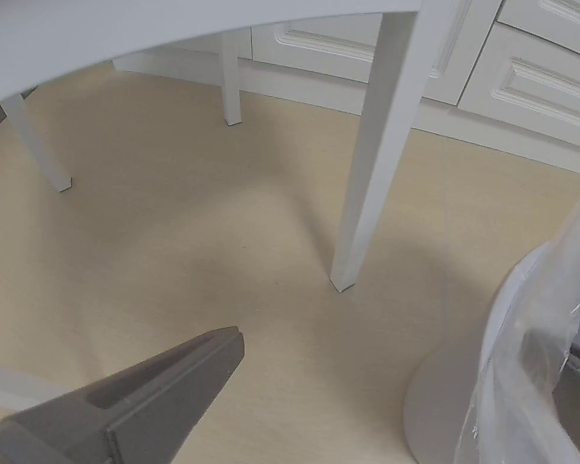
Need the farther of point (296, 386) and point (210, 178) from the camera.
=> point (210, 178)
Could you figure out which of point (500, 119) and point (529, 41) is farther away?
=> point (500, 119)
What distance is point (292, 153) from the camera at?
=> around 536mm
